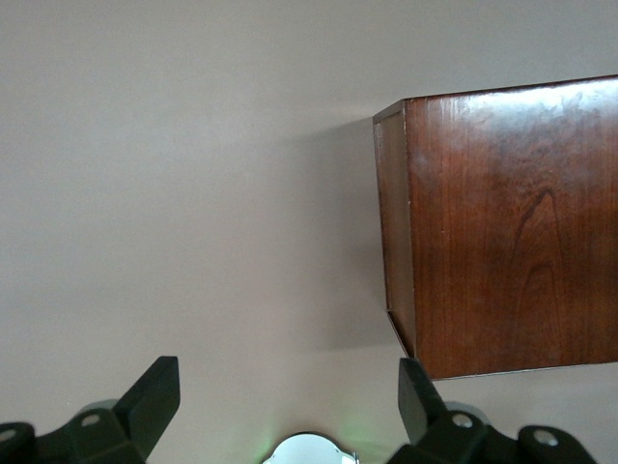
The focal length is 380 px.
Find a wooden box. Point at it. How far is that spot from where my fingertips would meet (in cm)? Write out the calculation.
Where the fingertips would meet: at (288, 377), depth ≈ 16.4 cm
Wooden box: at (502, 227), depth ≈ 43.0 cm
Forward = object depth − fingertip depth = 43.0 − 16.4 = 26.6 cm
Right of the fingertips ≈ 23.0 cm
Down from the fingertips ≈ -7.2 cm
Distance = √(forward² + right² + down²) = √(26.6² + 23.0² + (-7.2)²) = 35.9 cm
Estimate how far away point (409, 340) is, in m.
0.508
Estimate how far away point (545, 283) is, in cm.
44.4
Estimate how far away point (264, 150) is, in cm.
61.9
